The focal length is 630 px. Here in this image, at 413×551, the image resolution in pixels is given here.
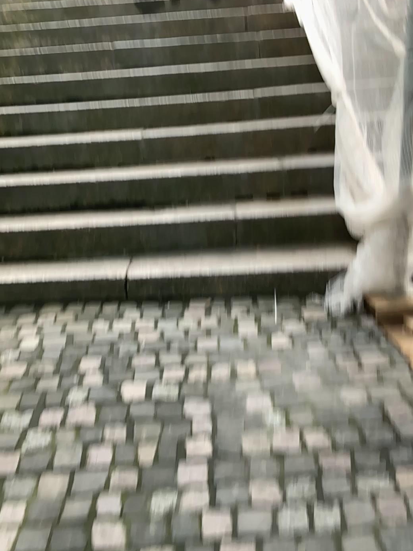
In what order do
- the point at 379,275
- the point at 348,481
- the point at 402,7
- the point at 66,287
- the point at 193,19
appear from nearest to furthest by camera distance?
the point at 348,481, the point at 402,7, the point at 379,275, the point at 66,287, the point at 193,19

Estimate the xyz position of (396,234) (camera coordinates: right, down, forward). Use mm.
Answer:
(787, -171, 2642)

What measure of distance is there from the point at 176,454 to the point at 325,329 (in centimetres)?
92

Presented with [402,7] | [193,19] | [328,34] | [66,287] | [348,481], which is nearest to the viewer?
[348,481]

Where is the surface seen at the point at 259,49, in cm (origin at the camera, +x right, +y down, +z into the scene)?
(37, -156, 440)

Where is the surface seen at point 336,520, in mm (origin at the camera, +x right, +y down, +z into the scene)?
(349, 653, 1689)

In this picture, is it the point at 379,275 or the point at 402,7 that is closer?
the point at 402,7

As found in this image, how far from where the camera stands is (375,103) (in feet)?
9.03

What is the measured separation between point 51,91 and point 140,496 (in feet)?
10.4

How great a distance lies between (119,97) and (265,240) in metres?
1.64

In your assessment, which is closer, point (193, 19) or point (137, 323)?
point (137, 323)

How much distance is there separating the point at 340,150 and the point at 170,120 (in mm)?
1113

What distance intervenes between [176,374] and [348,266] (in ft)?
3.15

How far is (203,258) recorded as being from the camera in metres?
3.06

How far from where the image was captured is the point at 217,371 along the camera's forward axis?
92.6 inches

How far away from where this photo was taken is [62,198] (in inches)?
136

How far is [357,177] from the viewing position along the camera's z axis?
3146 mm

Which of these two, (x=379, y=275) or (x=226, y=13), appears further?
(x=226, y=13)

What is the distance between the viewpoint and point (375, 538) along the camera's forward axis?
5.35ft

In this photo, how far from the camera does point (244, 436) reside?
79.0 inches

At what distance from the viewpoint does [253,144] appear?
3699 mm

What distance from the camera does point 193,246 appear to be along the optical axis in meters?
3.14

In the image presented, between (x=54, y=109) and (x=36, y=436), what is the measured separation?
8.55 ft
